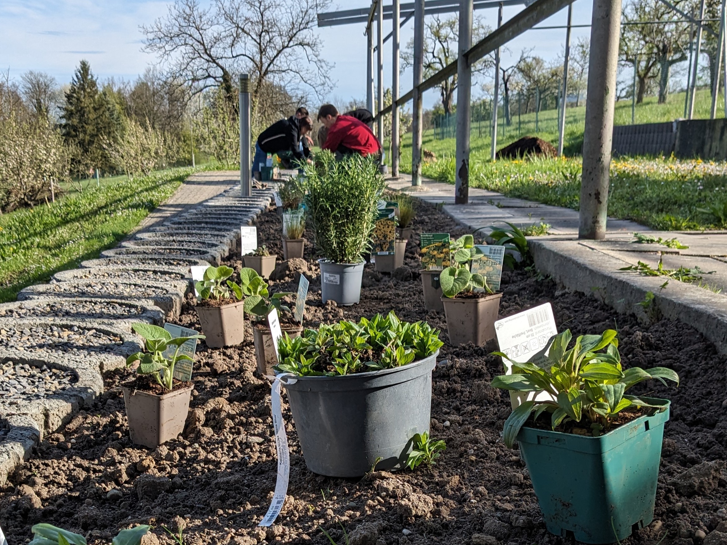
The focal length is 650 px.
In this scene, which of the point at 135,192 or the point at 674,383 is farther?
the point at 135,192

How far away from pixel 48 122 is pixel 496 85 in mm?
18295

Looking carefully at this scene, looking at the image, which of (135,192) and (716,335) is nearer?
(716,335)

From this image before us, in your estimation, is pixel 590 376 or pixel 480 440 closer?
pixel 590 376

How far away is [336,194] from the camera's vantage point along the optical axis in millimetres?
4056

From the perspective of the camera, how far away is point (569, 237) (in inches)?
158

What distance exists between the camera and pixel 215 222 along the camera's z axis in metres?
6.98

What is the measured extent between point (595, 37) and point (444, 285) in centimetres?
178

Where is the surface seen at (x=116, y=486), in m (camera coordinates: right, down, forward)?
(-0.77, 0.67, 1.99)

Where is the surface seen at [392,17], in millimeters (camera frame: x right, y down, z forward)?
(574, -5132, 13083)

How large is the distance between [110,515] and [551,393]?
124 cm

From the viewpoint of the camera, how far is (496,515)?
5.19 ft

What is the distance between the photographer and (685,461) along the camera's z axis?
1.74 metres

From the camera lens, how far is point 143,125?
32901 millimetres

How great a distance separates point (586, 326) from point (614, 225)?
227 cm

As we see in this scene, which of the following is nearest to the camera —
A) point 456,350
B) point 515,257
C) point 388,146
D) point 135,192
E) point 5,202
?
point 456,350

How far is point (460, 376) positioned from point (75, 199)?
10.8 metres

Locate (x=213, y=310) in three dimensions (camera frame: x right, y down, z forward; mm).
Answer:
(-760, 194, 3237)

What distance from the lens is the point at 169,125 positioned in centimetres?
3403

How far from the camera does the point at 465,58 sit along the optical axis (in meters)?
6.11

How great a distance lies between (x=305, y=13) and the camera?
86.9 feet

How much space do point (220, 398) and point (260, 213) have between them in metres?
5.27

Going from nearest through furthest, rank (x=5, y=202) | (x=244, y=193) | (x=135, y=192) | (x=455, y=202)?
(x=455, y=202) → (x=244, y=193) → (x=135, y=192) → (x=5, y=202)
